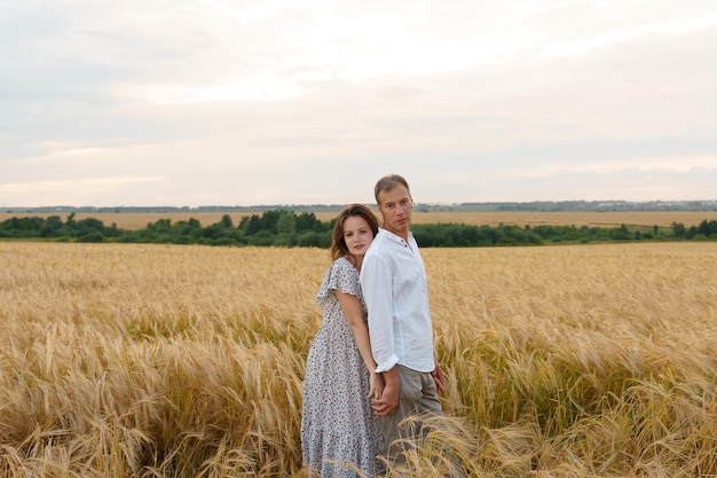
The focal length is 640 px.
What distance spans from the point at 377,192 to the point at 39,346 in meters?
2.99

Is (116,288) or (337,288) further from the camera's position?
(116,288)

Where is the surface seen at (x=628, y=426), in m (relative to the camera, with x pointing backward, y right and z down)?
(-3.89, 1.64, 1.14)

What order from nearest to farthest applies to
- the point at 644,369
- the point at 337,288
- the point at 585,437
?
the point at 337,288 < the point at 585,437 < the point at 644,369

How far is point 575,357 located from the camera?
4.59m

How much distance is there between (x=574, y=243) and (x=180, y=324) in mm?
50806

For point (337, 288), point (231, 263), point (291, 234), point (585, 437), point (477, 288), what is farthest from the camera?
point (291, 234)

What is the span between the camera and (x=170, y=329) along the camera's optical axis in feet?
21.2

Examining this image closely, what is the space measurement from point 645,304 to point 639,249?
3069 centimetres

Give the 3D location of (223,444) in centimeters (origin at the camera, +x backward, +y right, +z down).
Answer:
(-363, -76, 116)

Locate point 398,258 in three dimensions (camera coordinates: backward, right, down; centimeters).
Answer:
(-319, 20, 10)

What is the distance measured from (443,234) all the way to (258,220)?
15.8 m

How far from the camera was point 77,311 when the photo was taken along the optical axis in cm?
735

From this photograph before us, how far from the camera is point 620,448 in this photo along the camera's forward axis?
3.47 metres

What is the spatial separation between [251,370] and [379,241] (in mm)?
1431

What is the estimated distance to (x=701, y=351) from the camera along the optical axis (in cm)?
492

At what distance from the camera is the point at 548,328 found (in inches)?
227

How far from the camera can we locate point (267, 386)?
3.88 metres

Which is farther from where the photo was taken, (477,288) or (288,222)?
(288,222)

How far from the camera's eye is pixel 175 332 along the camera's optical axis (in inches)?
256

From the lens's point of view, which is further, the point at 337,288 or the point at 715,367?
the point at 715,367

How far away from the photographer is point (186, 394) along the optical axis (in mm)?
4051

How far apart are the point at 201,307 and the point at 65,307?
1.62m
